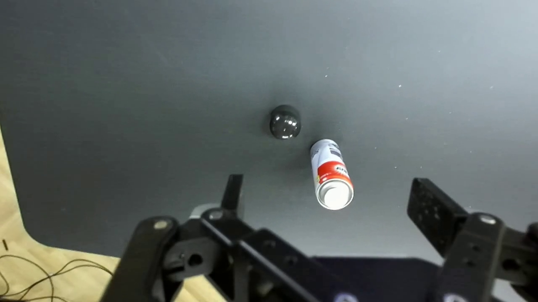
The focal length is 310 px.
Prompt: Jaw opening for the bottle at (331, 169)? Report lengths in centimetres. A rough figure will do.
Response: 5 cm or so.

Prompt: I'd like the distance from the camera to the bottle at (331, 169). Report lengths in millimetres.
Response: It's 446 mm away.

